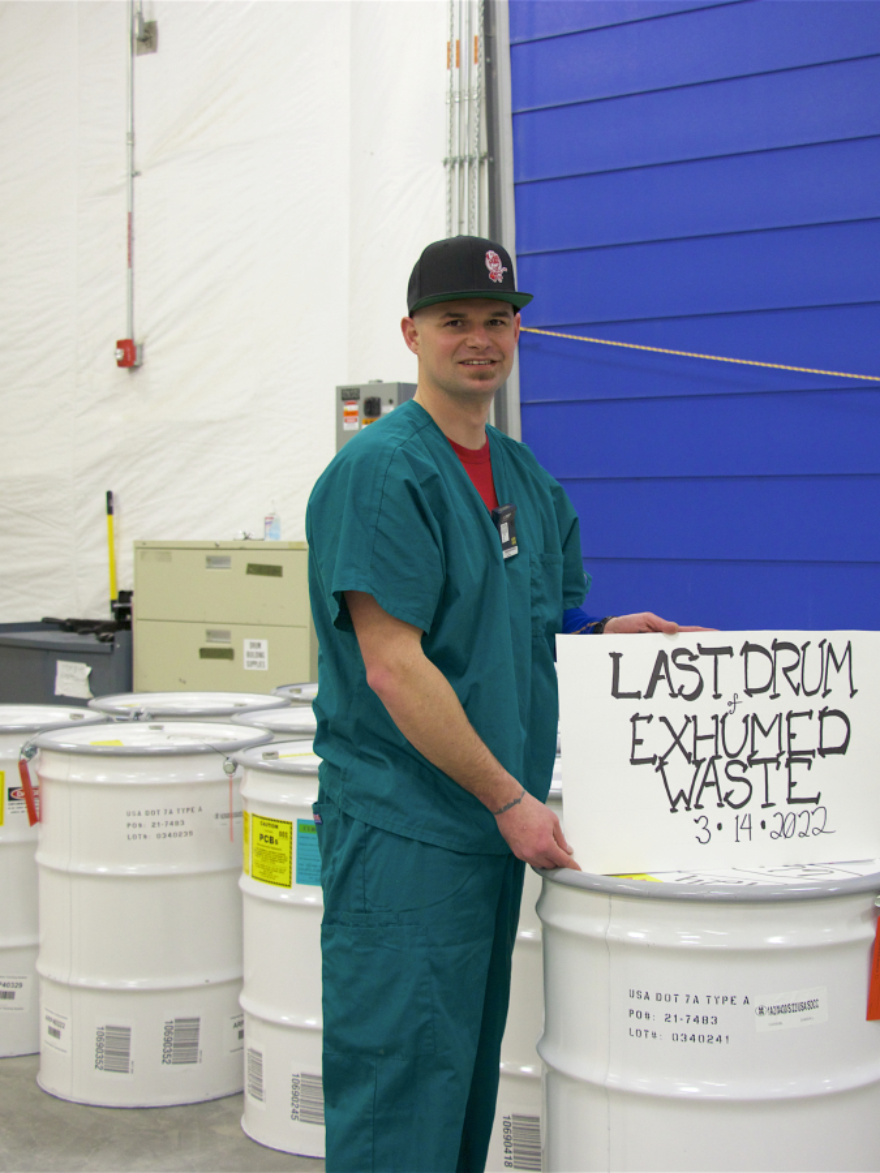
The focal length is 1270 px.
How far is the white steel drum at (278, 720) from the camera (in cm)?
306.6
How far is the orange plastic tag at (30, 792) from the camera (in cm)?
291.2
